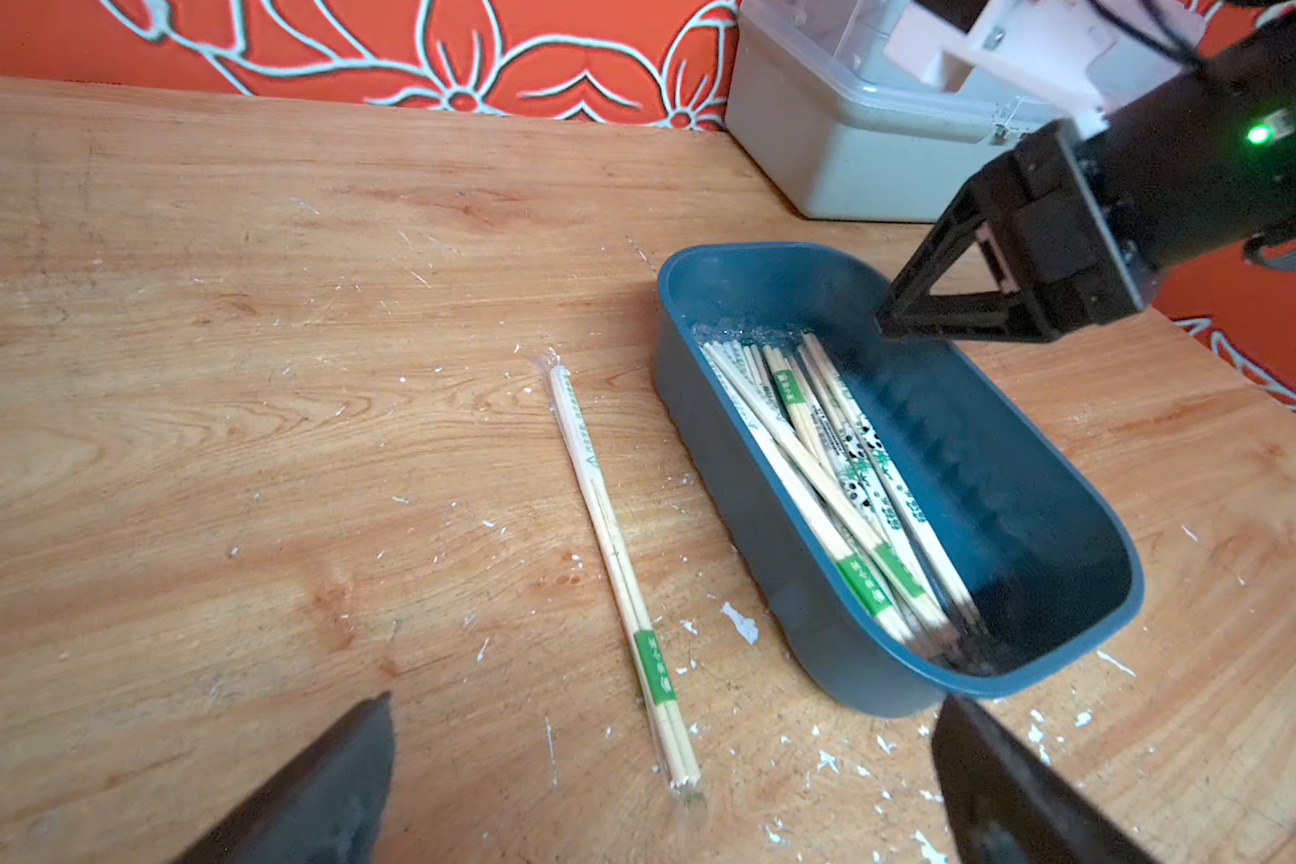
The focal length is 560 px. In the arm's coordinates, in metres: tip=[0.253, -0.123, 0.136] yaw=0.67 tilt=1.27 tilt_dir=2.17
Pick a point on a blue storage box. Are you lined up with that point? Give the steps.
Blue storage box: at (1036, 538)
Going straight down, the gripper lands at: (568, 863)
Offset right in the image ≈ 0.222 m
Offset up in the image ≈ 0.127 m
Image right, in the arm's axes = (cos(yaw), sin(yaw)) = (cos(0.67), sin(0.67)) = (0.784, 0.621)
Image up, in the arm's axes = (-sin(yaw), cos(yaw)) = (-0.621, 0.784)
Move = offset right × image right + offset up × image up = 0.222 × (0.784, 0.621) + 0.127 × (-0.621, 0.784) = (0.095, 0.237) m
Goal = tip + move = (0.253, -0.123) + (0.095, 0.237) = (0.348, 0.114) m
Length of the move = √(0.095² + 0.237²) = 0.255 m
Lined up (within 0.02 m)? 0.255 ≥ 0.02, so no
